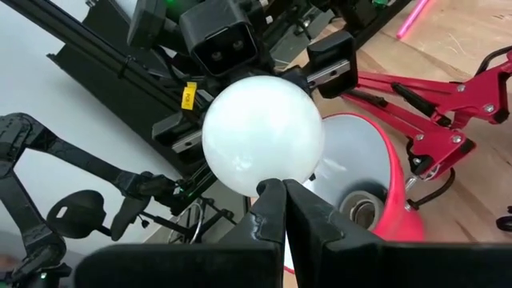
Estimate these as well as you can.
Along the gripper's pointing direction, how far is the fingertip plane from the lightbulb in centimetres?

Approx. 2.3 cm.

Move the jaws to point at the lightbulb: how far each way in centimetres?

That's 1.0 cm to the left and 2.1 cm up.

